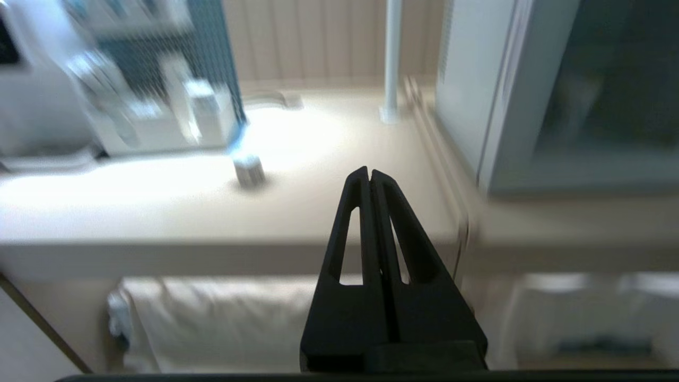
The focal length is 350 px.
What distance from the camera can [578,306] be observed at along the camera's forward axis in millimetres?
775

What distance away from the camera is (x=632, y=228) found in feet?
1.760

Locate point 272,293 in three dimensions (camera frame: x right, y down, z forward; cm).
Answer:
(-16.4, 24.2, 84.7)

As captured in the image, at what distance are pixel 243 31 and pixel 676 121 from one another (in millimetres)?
1029

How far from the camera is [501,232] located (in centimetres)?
53.9

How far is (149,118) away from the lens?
733 mm

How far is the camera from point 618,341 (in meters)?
0.841

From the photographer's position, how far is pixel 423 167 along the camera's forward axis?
695 mm

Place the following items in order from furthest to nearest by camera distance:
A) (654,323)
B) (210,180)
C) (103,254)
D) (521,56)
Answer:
(654,323) > (210,180) > (103,254) > (521,56)

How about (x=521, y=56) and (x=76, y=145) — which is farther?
(x=76, y=145)

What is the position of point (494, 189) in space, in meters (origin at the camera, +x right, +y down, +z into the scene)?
(0.266, -0.011, 0.590)

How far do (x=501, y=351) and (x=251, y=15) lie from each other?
1116mm

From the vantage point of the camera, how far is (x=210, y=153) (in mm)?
781

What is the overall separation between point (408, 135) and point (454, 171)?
0.215 meters

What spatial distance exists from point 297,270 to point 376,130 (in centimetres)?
42.7

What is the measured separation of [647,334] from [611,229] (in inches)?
18.89

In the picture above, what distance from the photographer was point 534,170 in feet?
1.970

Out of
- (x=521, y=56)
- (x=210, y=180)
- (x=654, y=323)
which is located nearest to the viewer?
(x=521, y=56)

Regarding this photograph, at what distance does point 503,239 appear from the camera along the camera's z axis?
0.526 meters

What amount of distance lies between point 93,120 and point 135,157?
0.109 metres

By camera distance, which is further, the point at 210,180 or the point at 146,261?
the point at 210,180

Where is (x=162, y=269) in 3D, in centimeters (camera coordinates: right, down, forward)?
(-30.3, 12.7, 58.5)
